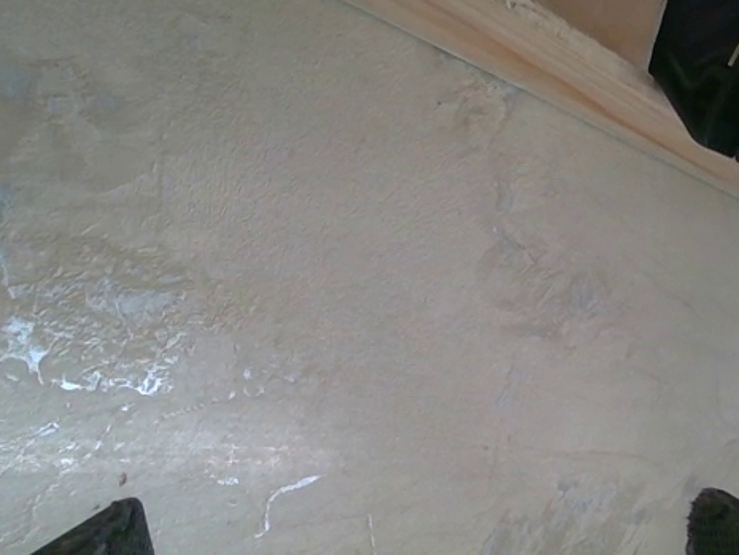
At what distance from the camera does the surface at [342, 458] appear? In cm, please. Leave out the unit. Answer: 22.9
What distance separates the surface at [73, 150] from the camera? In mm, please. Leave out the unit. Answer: 163
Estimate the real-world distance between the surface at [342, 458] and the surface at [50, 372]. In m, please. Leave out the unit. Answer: 0.105
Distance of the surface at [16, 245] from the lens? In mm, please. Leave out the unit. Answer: 161
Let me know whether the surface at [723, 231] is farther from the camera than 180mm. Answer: Yes
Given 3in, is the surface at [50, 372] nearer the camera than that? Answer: No
